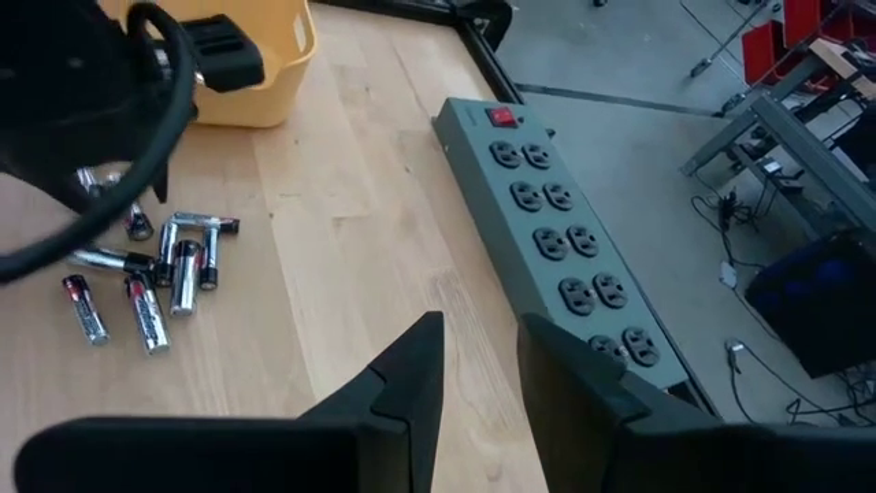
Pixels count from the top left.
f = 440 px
Q1. If some code reports x(the small black-and-copper cylindrical battery near x=186, y=264) > x(the grey power strip) for this photo, which way across the image, left or right, does its x-axis run?
A1. left

Q2. If the robot's rightward approach in the camera view was meant to end in line with the small black-and-copper cylindrical battery near x=186, y=264, which error did it make, stopped short or overshot?
A2. overshot

